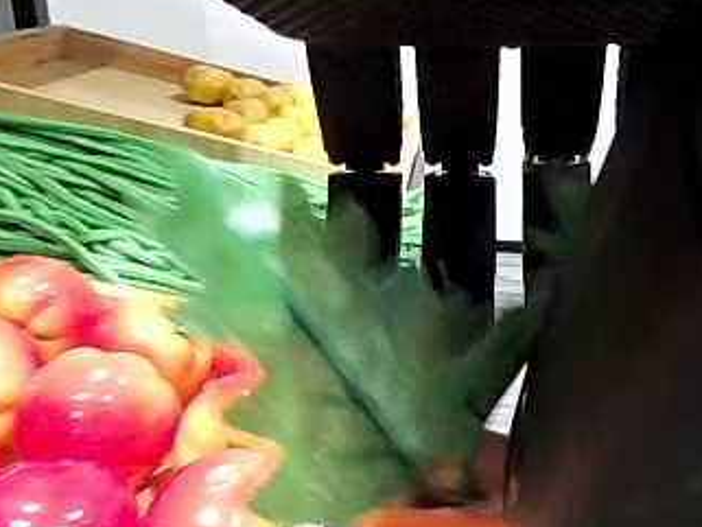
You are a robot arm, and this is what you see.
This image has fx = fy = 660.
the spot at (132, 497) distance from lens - 34cm.
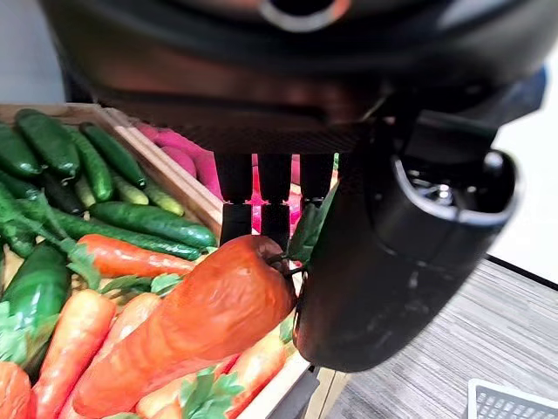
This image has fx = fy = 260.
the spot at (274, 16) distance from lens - 4cm.
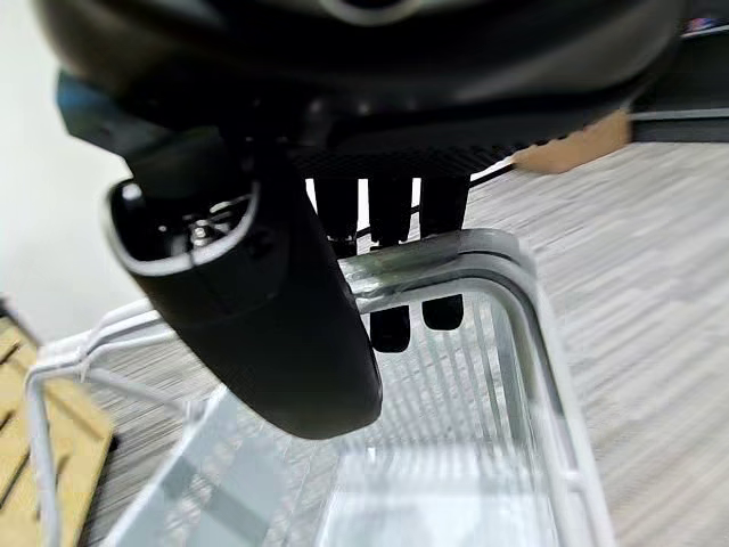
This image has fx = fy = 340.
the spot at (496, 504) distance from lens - 33cm.
